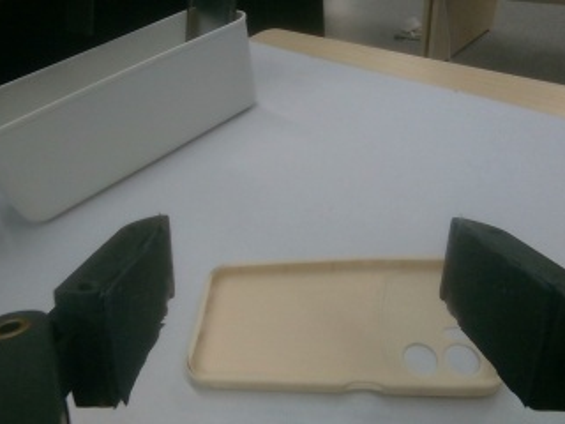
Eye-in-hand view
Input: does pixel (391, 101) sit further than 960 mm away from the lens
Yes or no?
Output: no
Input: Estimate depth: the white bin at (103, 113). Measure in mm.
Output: 322 mm
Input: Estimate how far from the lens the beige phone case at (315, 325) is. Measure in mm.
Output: 227 mm
